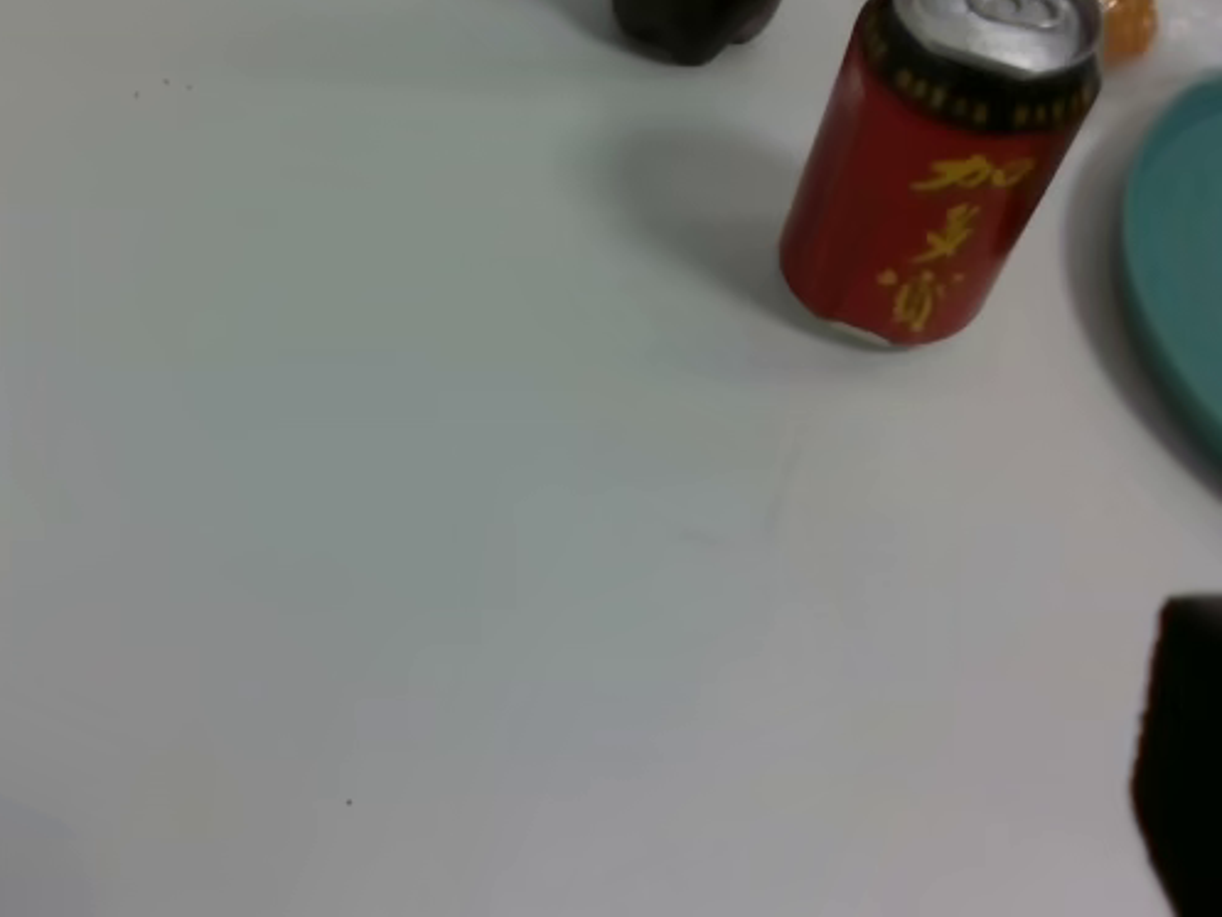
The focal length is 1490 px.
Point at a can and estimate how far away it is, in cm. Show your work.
Pixel: (967, 87)
Edges: (831, 99), (1050, 176)
Size in the image = √((1050 - 831)² + (176 - 99)²) = 232 px
True size ≈ 6.0 cm
Distance = focal length · true size / size in the image = 1490 · 6.0 / 232 = 38.5 cm
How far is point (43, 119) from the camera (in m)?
0.49
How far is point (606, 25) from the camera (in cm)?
54.2
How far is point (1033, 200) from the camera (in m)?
0.42
